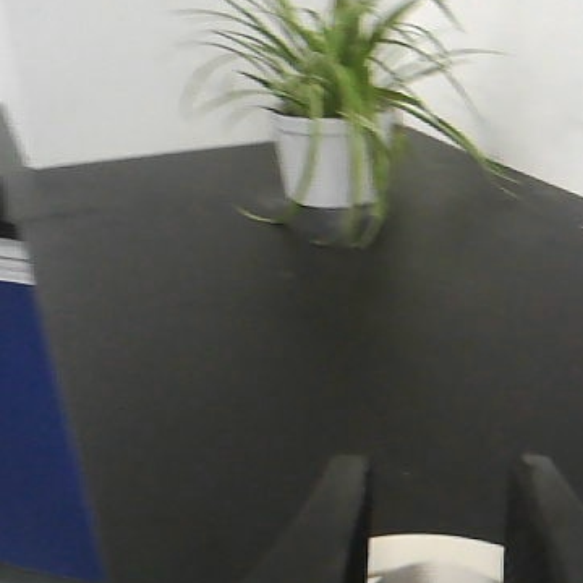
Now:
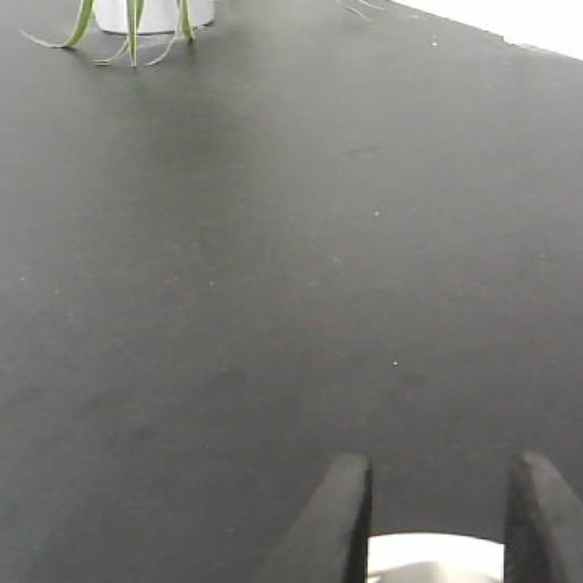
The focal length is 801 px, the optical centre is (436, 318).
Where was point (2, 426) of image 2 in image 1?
out of view
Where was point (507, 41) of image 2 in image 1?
out of view
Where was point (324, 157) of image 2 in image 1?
[565, 356]
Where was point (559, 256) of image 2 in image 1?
out of view
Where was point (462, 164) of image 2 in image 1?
out of view
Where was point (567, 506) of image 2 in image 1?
on the gripper
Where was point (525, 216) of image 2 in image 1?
out of view
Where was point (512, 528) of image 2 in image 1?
on the gripper
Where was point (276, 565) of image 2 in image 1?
on the gripper
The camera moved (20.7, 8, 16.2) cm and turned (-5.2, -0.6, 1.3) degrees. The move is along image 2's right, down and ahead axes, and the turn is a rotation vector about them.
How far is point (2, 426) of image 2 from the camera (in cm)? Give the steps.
Match in image 1: out of view, so can't triangulate
Depth ≈ 31.5 cm
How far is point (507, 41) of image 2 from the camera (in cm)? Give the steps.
Match in image 1: out of view, so can't triangulate
Depth ≈ 89.4 cm
